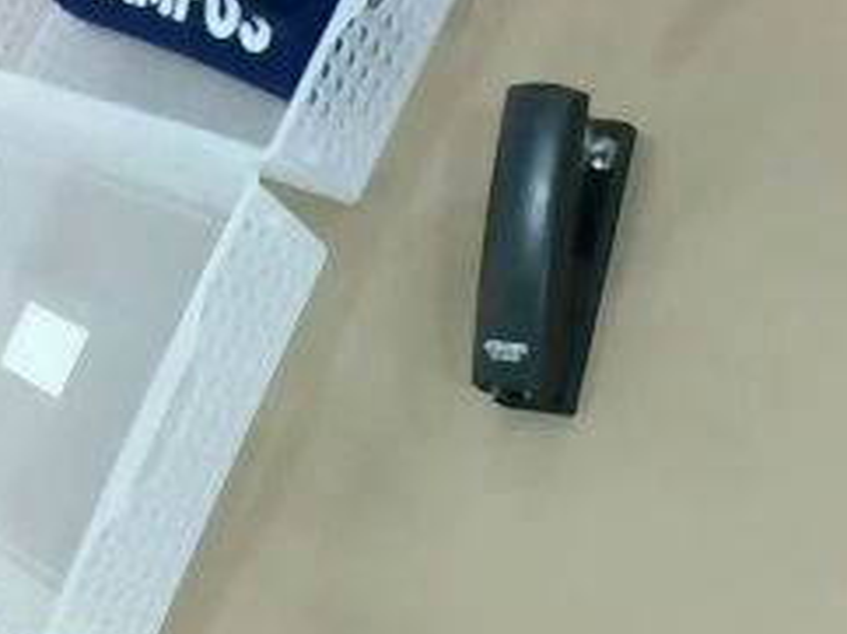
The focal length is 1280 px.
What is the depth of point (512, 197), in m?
0.45
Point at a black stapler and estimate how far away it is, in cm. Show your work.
Location: (551, 243)
Opposite edges: (522, 406), (575, 88)
Apparent size = sqrt((575 - 522)**2 + (406 - 88)**2) = 322 px
Actual size ~ 11.5 cm
Distance from the camera = focal length * actual size / apparent size = 1280 * 11.5 / 322 = 45.7 cm
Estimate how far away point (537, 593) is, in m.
0.46
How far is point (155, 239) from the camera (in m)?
0.59
